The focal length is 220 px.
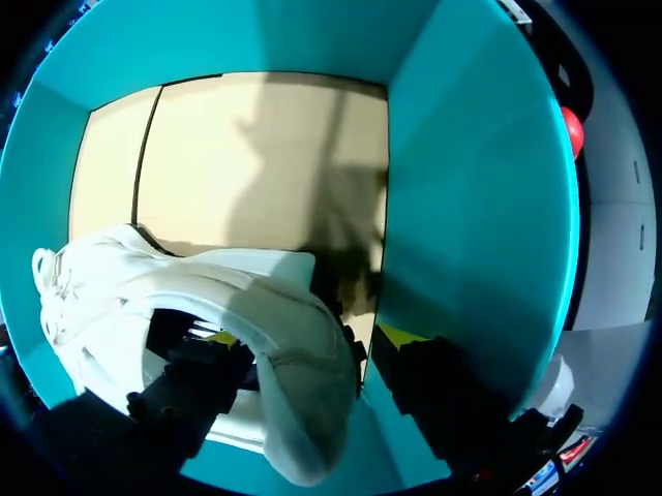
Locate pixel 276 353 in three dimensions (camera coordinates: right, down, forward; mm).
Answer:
(-14, 32, 59)

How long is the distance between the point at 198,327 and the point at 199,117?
6.29 inches

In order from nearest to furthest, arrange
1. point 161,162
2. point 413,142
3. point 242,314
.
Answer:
1. point 242,314
2. point 413,142
3. point 161,162

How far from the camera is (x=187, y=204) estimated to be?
144 mm

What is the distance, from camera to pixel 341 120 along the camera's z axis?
14.9cm

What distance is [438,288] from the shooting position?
0.09m

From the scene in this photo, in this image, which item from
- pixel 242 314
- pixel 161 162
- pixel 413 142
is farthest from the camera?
pixel 161 162

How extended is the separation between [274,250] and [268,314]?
2.89 inches

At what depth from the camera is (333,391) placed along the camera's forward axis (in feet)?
0.20

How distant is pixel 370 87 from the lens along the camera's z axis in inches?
5.83

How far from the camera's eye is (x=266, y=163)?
14.7cm

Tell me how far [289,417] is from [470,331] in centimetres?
6.9

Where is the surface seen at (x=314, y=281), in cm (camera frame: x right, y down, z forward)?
(-0.5, 2.6, 15.8)

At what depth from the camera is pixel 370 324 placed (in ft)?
0.55

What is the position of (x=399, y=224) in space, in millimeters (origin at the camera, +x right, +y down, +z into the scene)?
(50, -14, 137)

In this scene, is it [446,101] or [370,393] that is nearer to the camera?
[446,101]

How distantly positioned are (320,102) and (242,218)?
108mm

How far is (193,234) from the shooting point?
0.15 metres

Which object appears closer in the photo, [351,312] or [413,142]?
[413,142]

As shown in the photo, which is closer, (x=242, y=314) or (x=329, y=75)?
(x=242, y=314)

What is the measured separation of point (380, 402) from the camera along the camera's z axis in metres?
0.13

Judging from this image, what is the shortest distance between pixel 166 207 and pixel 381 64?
0.20m

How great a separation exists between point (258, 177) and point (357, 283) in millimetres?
108
